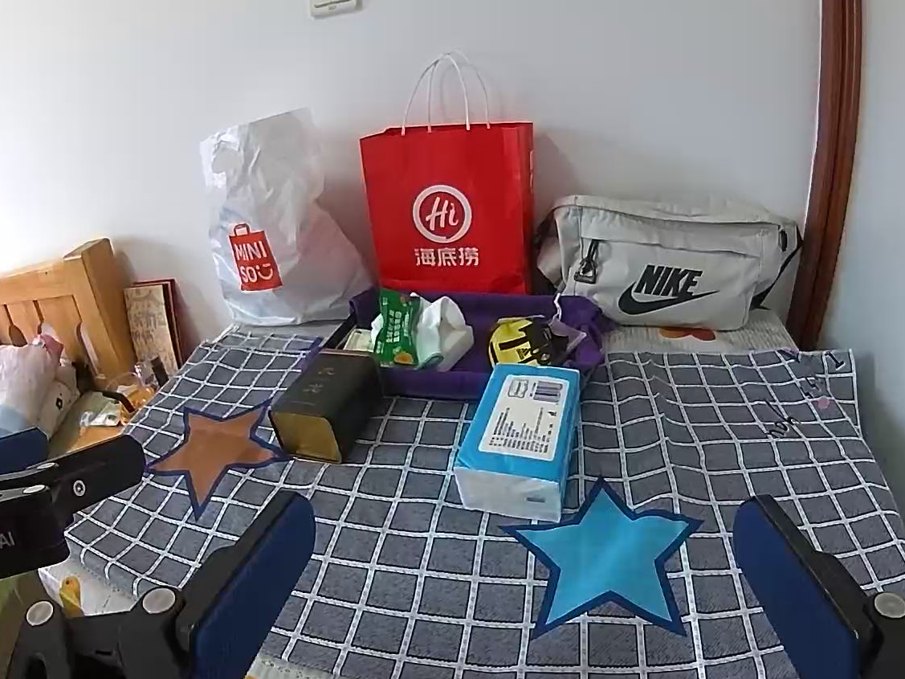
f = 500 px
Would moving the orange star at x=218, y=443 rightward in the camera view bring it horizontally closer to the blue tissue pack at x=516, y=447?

Yes.

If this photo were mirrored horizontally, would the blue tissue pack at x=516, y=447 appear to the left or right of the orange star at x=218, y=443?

Left.

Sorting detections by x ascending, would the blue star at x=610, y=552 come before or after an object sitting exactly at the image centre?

After.

